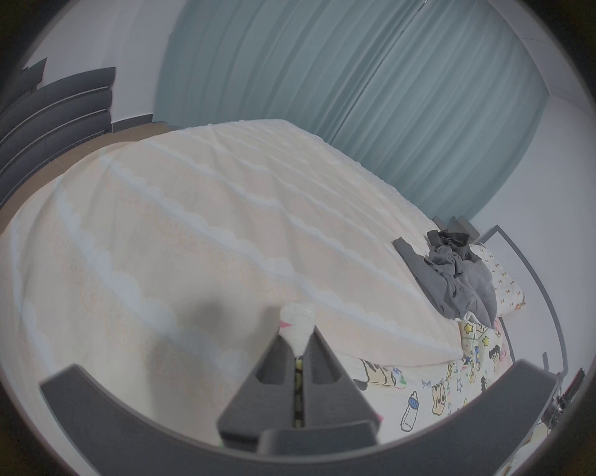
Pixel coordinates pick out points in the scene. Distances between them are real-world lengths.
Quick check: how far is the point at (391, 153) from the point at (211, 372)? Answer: 142.3 cm
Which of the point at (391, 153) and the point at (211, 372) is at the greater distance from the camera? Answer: The point at (391, 153)
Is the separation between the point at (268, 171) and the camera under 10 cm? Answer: No
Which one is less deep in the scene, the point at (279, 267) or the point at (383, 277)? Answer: The point at (279, 267)
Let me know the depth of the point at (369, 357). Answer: 10.5 cm
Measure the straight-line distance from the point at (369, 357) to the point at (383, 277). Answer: 11.5 cm
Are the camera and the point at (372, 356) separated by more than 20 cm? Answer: No
